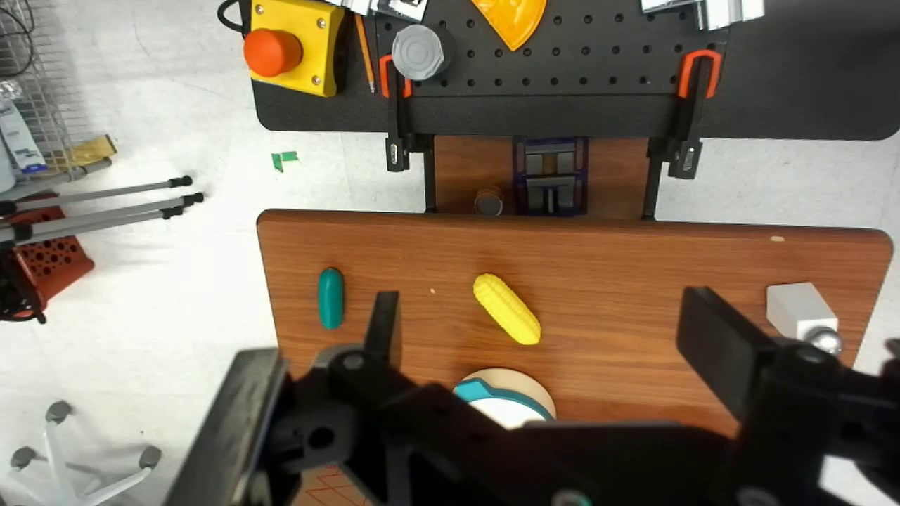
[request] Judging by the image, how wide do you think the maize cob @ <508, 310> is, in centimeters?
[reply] 3.4 centimeters
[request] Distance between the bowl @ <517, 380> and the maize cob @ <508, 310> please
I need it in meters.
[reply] 0.098 meters
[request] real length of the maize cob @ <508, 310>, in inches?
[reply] 3.6 inches
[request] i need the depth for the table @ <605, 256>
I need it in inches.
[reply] 19.6 inches
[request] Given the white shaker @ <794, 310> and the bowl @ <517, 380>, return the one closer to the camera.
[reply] the white shaker
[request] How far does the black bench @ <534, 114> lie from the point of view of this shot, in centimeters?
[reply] 50.0 centimeters
